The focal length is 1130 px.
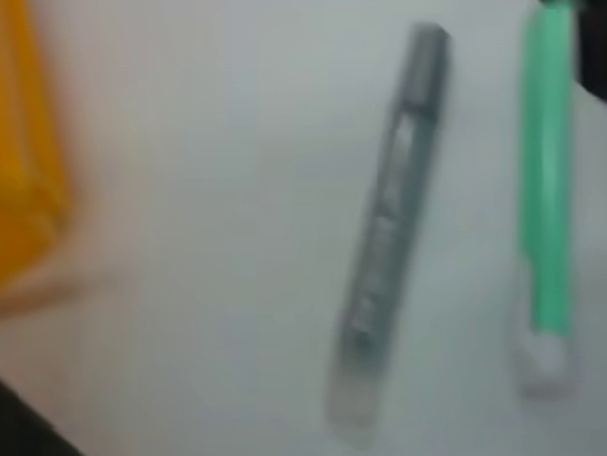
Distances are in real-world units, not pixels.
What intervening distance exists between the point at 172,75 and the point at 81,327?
0.10m

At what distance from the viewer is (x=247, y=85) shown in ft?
1.29

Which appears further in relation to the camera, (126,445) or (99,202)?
(99,202)

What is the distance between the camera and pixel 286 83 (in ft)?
1.28

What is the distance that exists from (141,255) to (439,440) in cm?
11.6

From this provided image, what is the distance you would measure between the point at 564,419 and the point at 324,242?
9.2cm

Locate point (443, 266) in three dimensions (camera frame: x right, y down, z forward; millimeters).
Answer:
(42, 12, 341)

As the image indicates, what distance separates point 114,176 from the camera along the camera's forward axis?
386mm

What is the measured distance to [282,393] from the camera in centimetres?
33.2

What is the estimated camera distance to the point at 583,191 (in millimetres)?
344

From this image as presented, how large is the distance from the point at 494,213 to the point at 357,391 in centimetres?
6.9

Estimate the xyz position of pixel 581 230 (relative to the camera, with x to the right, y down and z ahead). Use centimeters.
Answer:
(8.1, 0.1, 33.8)

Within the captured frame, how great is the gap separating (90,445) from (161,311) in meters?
0.05

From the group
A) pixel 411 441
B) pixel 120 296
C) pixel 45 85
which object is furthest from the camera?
pixel 45 85

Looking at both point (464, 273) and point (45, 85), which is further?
point (45, 85)

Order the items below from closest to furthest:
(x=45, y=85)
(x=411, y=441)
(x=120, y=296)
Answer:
(x=411, y=441), (x=120, y=296), (x=45, y=85)

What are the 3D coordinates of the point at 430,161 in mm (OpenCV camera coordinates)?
(40, -21, 359)

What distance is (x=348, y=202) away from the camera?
1.184 ft

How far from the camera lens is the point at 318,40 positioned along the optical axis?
1.301 feet

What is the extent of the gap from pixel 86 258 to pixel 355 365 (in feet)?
0.34

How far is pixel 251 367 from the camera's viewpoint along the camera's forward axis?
0.34 meters

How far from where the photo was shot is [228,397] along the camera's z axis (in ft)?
1.10

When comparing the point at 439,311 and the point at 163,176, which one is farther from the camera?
the point at 163,176
